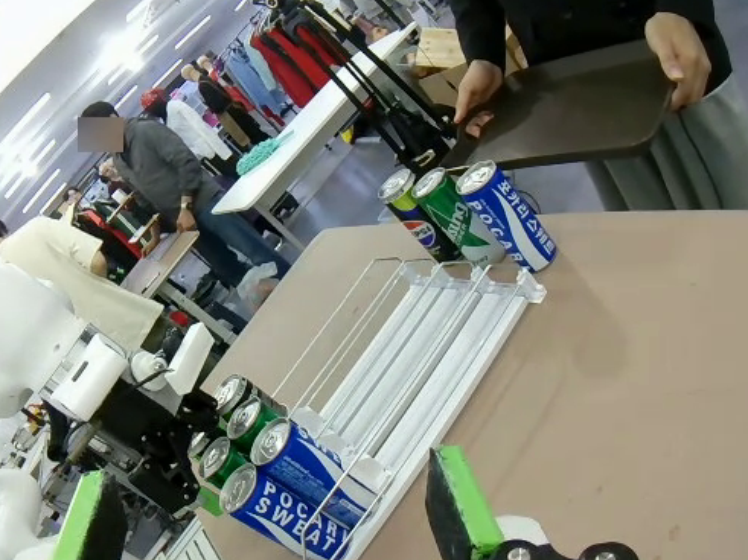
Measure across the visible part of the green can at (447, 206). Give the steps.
True size ≈ 13.2 cm
Opposite edges: (424, 175), (489, 262)
Apparent size = sqrt((489 - 424)^2 + (262 - 175)^2) = 109 px
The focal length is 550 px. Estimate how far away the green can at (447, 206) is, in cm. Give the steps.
Depth = focal length * true size / apparent size = 550 * 13.2 / 109 = 66.6 cm
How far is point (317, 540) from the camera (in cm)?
50.2
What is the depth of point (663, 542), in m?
0.299
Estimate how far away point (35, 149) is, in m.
4.061
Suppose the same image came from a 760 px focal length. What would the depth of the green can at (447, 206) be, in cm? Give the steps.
Depth = focal length * true size / apparent size = 760 * 13.2 / 109 = 92.0 cm
